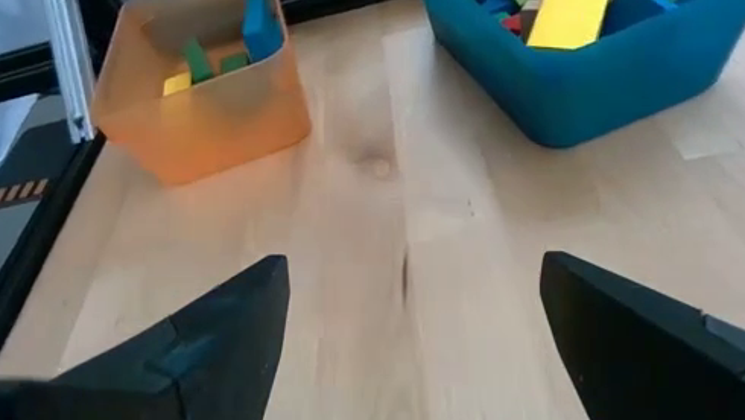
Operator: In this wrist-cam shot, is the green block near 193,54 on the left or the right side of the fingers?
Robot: left
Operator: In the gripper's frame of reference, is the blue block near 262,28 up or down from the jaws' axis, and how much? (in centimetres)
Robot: up by 4.5 centimetres
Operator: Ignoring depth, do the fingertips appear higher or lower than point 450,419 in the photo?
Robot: higher
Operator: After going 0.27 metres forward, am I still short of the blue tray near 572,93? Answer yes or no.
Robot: no
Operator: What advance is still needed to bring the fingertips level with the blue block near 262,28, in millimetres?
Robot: 274 millimetres
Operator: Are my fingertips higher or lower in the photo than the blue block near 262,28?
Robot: lower
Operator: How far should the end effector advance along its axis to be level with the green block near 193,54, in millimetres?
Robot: 299 millimetres
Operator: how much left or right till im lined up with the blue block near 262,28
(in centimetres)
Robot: left by 8.3 centimetres
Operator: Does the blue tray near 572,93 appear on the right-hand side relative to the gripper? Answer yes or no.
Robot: yes
